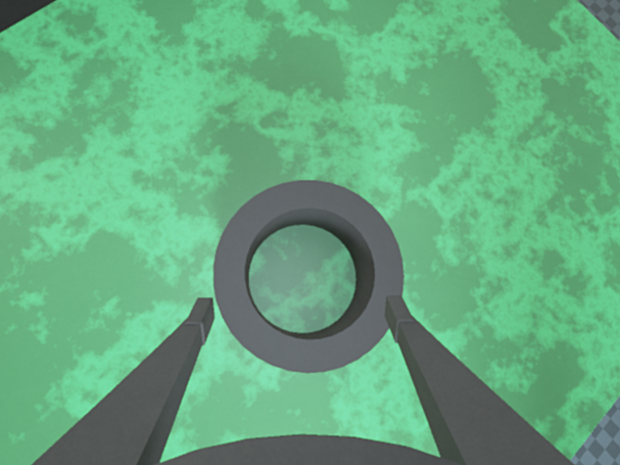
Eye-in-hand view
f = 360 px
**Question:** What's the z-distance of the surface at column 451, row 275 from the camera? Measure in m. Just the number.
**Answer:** 0.268

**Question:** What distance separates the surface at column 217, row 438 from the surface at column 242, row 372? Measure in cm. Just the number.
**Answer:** 4.3

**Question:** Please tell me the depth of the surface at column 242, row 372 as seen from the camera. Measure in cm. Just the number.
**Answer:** 23.9

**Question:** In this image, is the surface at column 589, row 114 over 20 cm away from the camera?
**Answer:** yes

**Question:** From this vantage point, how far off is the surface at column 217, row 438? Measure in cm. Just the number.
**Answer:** 23.0

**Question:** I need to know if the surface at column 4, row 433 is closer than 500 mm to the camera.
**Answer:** yes

